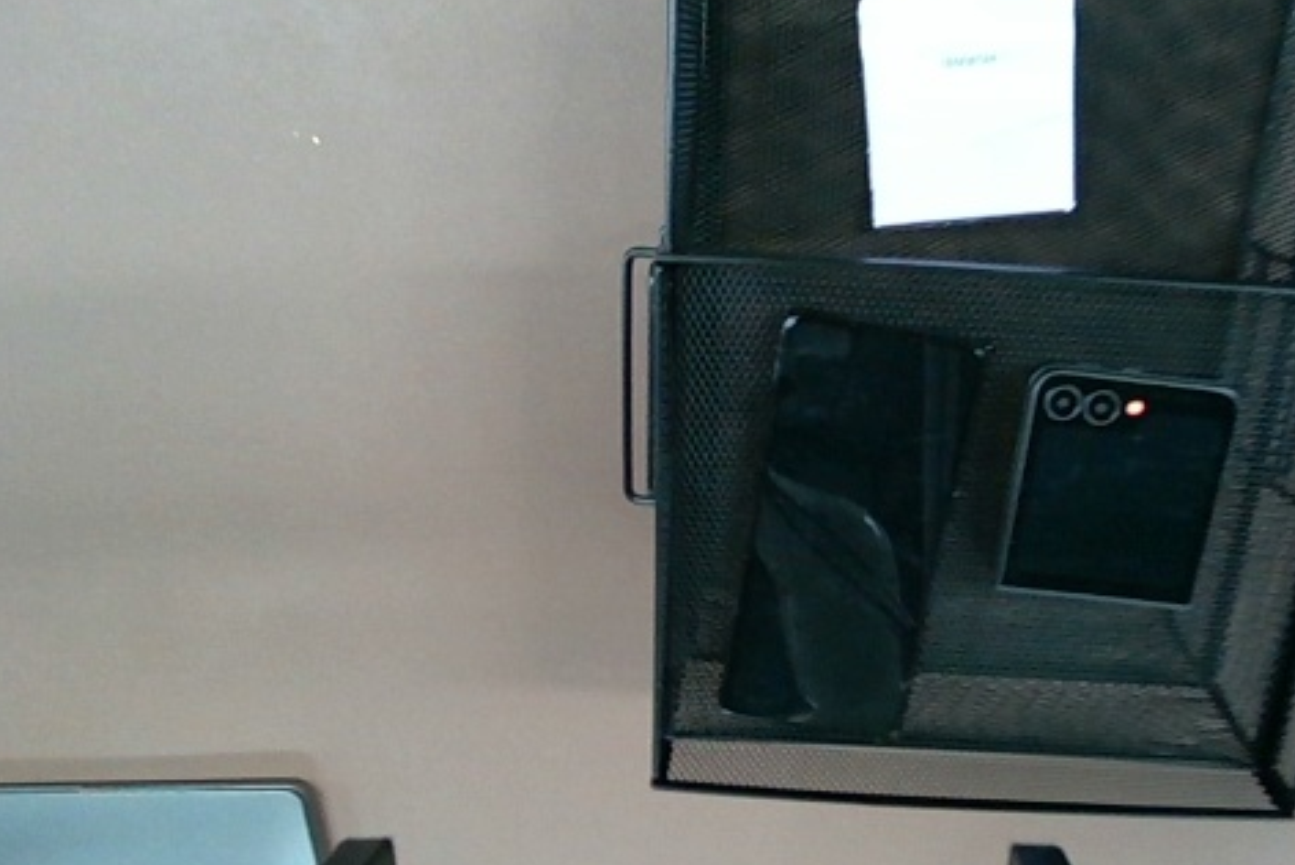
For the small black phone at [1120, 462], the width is 3 inches.
